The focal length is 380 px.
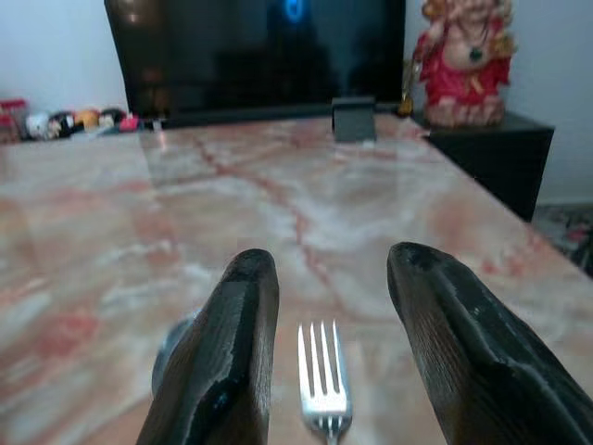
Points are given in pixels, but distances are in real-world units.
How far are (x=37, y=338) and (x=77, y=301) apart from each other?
0.117 feet

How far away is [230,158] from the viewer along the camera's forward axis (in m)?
0.571

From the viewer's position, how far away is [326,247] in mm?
309

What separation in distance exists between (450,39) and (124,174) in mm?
1135

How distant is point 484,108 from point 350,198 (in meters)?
1.094

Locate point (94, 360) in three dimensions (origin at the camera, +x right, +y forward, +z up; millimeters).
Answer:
(-116, 216, -81)

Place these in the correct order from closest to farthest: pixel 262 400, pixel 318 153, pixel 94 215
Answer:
pixel 262 400
pixel 94 215
pixel 318 153

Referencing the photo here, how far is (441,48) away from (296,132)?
0.838 meters

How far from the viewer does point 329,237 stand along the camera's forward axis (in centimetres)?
32.2

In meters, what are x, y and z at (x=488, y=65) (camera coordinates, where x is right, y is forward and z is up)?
(0.640, 1.240, 0.510)

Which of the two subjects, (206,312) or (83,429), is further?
(83,429)

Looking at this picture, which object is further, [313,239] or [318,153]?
[318,153]

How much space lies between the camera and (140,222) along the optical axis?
384 millimetres

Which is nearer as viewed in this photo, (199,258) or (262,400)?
(262,400)

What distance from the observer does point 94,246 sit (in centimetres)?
34.6

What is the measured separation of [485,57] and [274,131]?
0.899m

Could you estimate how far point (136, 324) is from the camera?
241 millimetres

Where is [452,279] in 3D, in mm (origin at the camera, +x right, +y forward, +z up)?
(31, 75, -12)

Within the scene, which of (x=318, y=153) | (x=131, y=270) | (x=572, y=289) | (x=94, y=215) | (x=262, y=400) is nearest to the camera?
(x=262, y=400)

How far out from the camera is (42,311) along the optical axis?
0.866 feet

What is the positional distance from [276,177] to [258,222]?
128 mm

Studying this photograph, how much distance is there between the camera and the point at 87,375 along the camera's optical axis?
0.678ft

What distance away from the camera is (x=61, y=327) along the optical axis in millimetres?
246
